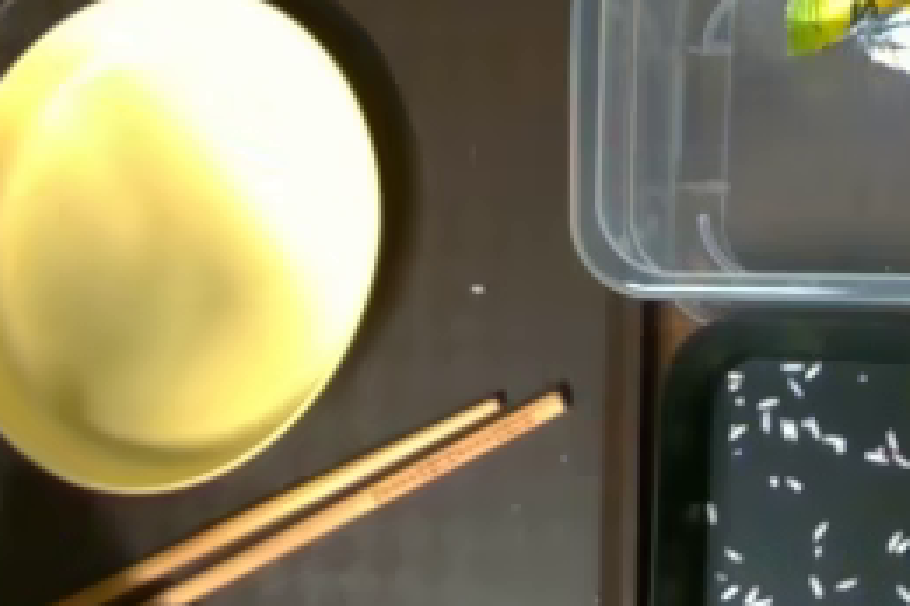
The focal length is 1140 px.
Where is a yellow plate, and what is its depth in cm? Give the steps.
Pixel: (162, 218)
Opposite edges: (44, 467), (274, 7)
Span in pixels = √((274 - 44)² + (467 - 7)²) = 514 px
True span ≈ 18.7 cm
Distance = focal length · true span / span in pixels = 1140 · 18.7 / 514 = 41.5 cm
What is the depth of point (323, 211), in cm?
40.4
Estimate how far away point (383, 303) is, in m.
0.394
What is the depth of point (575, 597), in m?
0.357
